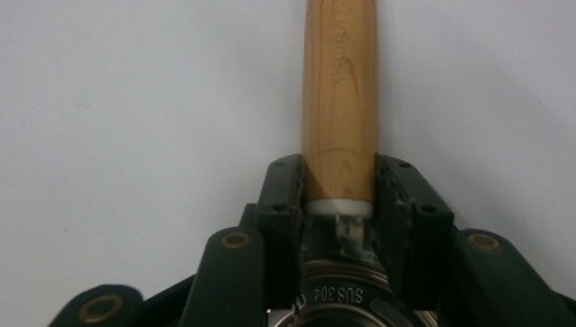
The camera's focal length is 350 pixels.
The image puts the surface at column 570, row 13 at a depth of 12 centimeters.
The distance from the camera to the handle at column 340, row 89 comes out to 9 centimeters.
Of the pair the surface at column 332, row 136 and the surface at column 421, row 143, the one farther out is the surface at column 421, row 143.
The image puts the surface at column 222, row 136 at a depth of 12 centimeters.
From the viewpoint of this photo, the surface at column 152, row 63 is 13 centimeters away.
